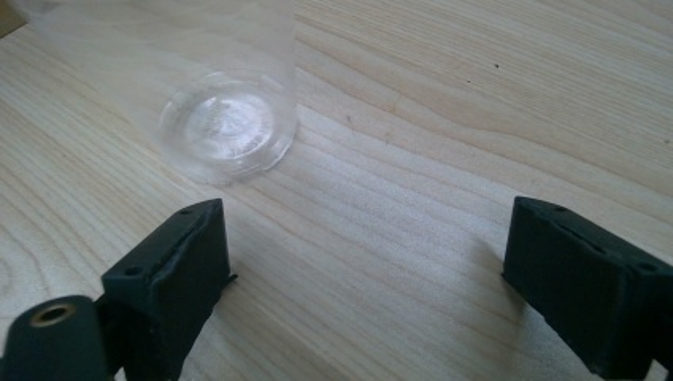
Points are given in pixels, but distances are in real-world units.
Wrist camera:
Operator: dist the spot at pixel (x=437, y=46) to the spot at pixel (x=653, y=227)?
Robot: ~9.9 centimetres
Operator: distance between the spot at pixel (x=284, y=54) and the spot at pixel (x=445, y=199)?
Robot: ~8.9 centimetres
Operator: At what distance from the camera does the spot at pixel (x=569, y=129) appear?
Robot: ~12.4 centimetres
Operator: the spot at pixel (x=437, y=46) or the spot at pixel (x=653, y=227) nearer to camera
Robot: the spot at pixel (x=653, y=227)
